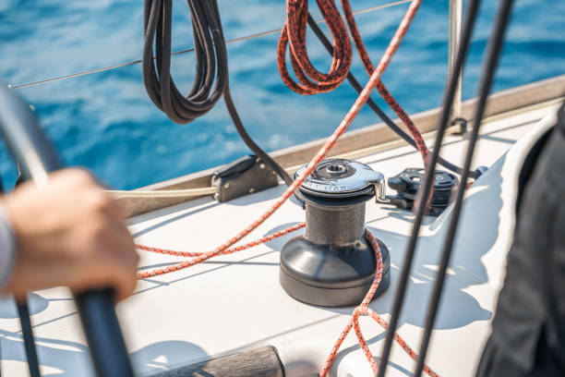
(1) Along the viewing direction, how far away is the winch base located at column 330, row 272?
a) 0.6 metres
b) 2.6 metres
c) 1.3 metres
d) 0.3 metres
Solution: c) 1.3 metres
